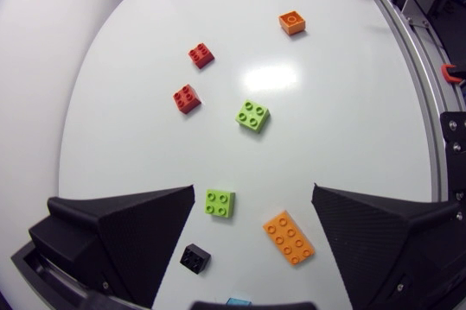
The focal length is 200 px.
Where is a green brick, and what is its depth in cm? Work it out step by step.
Pixel: (220, 202)
Edges: (206, 202), (234, 205)
Apparent span = √((234 - 206)² + (205 - 202)²) = 28 px
True span ≈ 3.4 cm
Distance = focal length · true span / apparent span = 200 · 3.4 / 28 = 24.3 cm
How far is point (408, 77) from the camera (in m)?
0.220
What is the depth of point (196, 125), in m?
0.280
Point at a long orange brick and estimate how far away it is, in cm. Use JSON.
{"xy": [288, 237], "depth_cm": 20.0}
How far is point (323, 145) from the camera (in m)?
0.233
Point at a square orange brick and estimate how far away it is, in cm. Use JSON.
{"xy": [292, 22], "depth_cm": 26.2}
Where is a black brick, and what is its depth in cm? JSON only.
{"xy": [194, 256], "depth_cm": 21.9}
